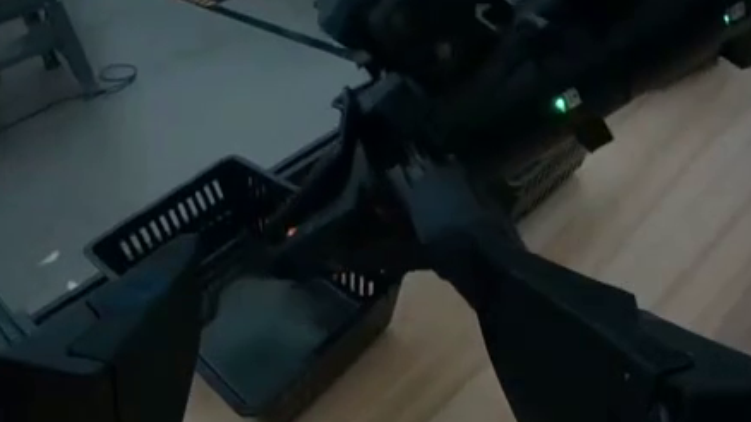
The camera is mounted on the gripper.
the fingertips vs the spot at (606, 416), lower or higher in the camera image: higher
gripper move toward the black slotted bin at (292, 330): 20 mm to the left, 135 mm down and 165 mm forward
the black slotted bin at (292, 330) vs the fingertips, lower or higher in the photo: lower
